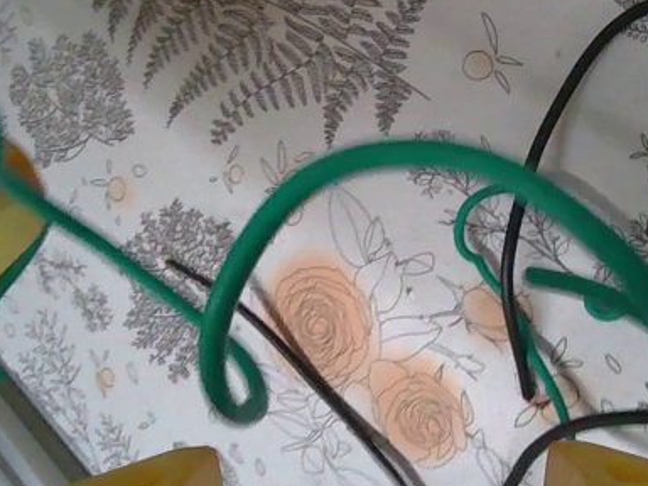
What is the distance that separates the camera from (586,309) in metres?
0.16

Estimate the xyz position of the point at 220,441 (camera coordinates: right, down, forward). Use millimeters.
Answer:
(-35, 67, 229)

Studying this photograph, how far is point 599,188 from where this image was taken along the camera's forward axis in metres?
0.16

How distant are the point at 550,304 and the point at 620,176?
36 millimetres

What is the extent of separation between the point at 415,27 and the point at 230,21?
6.8 cm

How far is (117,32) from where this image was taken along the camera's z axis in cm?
24.5

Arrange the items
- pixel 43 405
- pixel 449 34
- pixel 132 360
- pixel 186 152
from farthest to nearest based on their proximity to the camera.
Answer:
1. pixel 43 405
2. pixel 132 360
3. pixel 186 152
4. pixel 449 34

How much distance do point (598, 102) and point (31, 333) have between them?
0.24m

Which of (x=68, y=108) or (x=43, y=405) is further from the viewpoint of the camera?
(x=43, y=405)

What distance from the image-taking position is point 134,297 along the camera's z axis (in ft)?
0.81

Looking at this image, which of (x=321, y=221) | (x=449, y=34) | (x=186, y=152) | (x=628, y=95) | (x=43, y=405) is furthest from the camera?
(x=43, y=405)

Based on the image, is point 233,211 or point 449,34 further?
point 233,211

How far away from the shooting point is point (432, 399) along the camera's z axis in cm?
18.4

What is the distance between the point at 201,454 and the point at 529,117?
4.66 inches

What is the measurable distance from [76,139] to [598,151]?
0.19m

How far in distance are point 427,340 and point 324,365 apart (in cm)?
3.6

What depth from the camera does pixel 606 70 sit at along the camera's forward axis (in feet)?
0.50

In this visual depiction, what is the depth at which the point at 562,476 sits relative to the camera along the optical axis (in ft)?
0.28

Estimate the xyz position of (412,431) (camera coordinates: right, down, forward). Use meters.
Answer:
(0.025, 0.054, 0.188)

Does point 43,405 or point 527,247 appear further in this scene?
point 43,405

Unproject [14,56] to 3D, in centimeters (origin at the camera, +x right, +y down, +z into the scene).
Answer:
(-12.7, -7.7, 27.9)

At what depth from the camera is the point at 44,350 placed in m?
0.28

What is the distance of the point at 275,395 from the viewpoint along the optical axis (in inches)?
8.44
